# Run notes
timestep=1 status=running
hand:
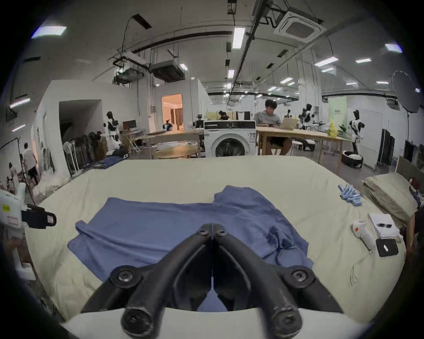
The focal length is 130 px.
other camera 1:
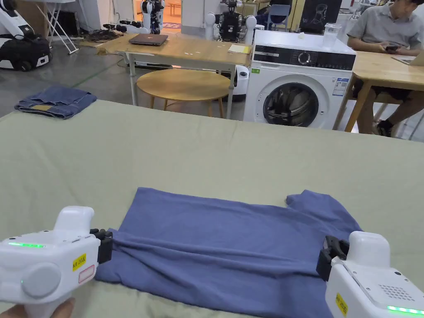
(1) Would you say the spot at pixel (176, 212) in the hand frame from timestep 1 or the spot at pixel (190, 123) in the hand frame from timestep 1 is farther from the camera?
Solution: spot at pixel (190, 123) in the hand frame from timestep 1
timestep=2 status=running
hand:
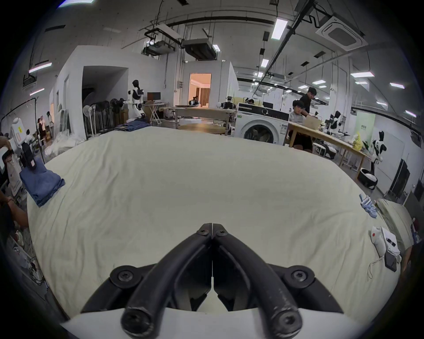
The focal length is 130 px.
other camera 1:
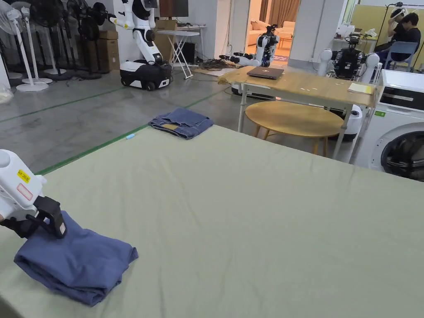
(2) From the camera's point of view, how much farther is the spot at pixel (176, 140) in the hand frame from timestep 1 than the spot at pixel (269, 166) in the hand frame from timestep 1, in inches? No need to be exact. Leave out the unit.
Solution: 32
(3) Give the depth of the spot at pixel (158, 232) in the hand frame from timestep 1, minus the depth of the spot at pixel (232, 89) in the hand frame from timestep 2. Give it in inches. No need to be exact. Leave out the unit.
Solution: -239
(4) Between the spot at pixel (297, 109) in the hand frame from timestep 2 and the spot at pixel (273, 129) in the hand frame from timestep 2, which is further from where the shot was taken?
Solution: spot at pixel (297, 109) in the hand frame from timestep 2
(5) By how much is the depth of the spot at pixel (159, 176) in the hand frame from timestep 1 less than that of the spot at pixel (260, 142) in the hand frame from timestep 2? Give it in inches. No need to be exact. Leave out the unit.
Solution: 9
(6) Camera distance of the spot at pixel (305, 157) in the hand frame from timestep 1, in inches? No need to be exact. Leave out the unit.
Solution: 35
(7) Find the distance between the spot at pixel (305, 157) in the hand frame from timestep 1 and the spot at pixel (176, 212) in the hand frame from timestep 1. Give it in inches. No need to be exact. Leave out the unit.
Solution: 43
